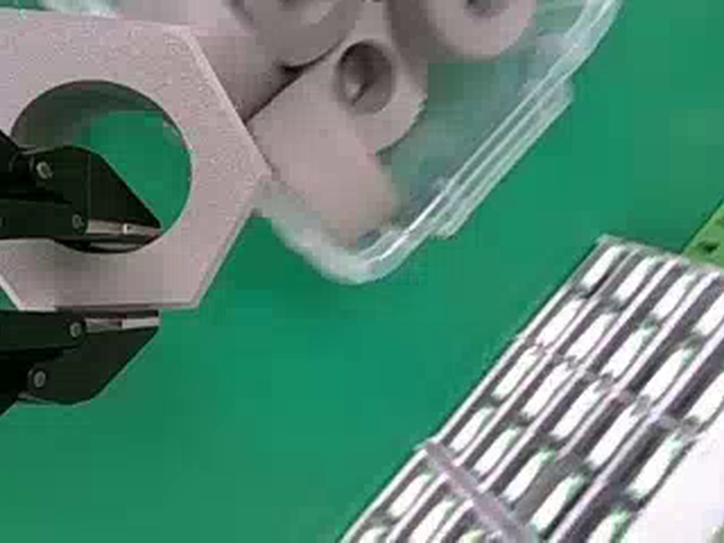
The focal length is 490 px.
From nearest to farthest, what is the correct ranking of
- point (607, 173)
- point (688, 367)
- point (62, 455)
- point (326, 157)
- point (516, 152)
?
point (326, 157) → point (516, 152) → point (62, 455) → point (688, 367) → point (607, 173)

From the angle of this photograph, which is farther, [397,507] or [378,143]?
[397,507]

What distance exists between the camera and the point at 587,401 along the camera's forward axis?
48.7 centimetres

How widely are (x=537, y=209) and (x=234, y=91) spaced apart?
381 millimetres

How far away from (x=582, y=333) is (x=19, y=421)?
0.534 m

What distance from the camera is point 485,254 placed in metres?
0.533

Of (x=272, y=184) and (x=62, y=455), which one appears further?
(x=62, y=455)

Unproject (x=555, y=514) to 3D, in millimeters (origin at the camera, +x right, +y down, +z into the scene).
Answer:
(174, 219, 437)

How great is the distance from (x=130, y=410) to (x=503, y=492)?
356 mm

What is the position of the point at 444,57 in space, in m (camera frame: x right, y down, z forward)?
(0.056, -0.147, 0.336)

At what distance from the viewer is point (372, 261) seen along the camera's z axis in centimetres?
30.1

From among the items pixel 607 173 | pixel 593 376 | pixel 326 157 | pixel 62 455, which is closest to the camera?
pixel 326 157

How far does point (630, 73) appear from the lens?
0.552 metres

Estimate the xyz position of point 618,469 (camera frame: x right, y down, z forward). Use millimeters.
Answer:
(227, 175, 430)

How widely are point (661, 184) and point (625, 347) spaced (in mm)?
263

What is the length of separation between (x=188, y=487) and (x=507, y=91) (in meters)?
0.431

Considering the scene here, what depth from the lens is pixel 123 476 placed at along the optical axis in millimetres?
413

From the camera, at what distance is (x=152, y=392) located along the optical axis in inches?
15.88

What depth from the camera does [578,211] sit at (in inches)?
22.80

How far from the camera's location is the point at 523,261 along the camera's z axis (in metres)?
0.563

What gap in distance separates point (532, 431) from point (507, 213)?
229 millimetres

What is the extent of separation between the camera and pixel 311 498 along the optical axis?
521 millimetres

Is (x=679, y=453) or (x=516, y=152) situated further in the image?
(x=679, y=453)
